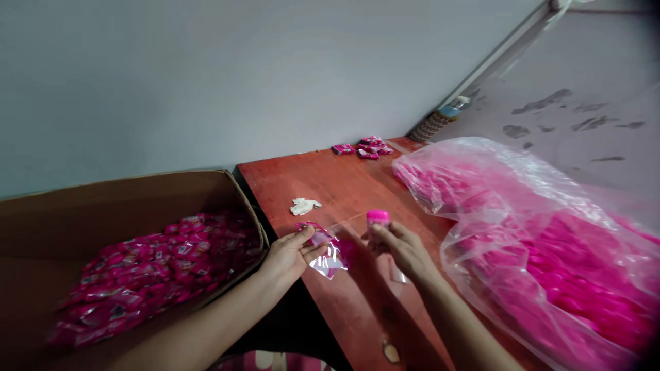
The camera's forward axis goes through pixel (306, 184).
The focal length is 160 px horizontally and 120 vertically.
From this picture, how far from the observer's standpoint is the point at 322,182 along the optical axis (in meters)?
0.46

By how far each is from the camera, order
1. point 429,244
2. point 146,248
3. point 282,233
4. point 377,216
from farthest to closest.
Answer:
1. point 146,248
2. point 429,244
3. point 282,233
4. point 377,216

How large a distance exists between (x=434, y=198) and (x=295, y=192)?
38.5cm

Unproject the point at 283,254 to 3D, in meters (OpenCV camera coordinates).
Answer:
(-0.035, 0.140, 0.242)

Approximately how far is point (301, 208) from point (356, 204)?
0.15 metres

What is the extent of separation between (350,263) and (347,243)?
0.151 ft

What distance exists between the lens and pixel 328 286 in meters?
0.28

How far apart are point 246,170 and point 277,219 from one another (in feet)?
0.69

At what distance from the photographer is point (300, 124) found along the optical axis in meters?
1.12

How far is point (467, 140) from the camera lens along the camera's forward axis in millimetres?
394

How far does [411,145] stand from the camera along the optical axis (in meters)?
0.72

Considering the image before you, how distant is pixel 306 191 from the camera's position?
432mm

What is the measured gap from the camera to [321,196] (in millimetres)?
429

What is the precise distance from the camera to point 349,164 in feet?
1.79

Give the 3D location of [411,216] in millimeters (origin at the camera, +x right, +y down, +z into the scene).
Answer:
(278, 113, 427)

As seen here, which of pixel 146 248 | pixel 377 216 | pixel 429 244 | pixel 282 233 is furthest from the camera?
pixel 146 248

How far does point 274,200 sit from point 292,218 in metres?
0.07

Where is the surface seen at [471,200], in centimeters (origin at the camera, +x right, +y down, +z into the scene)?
(42.8, 5.6, 41.5)

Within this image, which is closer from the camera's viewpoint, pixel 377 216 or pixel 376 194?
pixel 377 216

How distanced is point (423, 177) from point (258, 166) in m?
0.49

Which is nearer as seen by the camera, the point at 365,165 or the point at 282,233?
the point at 282,233

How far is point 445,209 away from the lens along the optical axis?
0.42 meters

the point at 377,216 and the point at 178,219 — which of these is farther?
the point at 178,219
